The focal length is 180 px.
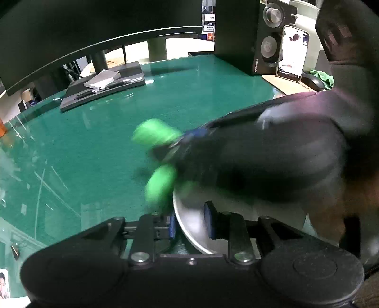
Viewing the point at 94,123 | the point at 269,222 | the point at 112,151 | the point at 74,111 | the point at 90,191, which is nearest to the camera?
the point at 269,222

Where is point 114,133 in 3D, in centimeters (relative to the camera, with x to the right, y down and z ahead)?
(-12.6, -4.9, 26.5)

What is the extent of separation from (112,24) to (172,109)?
248 mm

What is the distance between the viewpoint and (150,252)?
0.209 ft

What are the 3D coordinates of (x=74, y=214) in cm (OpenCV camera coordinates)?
(-14.5, 6.2, 17.4)

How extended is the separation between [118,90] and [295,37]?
1.539ft

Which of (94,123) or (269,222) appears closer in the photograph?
(269,222)

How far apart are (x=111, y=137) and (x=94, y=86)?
19.9 cm

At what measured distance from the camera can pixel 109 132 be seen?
10.46 inches

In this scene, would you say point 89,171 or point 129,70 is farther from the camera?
point 129,70

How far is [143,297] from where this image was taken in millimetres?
38

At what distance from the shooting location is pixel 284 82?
388 mm

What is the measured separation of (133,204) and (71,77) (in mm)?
2587

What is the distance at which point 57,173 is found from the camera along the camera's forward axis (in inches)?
8.40

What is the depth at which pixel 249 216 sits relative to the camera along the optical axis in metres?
0.165

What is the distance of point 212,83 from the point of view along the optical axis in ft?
1.210

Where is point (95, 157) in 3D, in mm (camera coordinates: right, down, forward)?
(-143, -9, 232)

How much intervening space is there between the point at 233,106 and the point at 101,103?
11.00 inches

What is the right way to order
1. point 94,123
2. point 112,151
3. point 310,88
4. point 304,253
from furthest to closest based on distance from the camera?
point 310,88 → point 94,123 → point 112,151 → point 304,253

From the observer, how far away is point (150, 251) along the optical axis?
0.065 metres

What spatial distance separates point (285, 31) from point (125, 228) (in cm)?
51.6

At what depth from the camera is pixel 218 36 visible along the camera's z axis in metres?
0.454
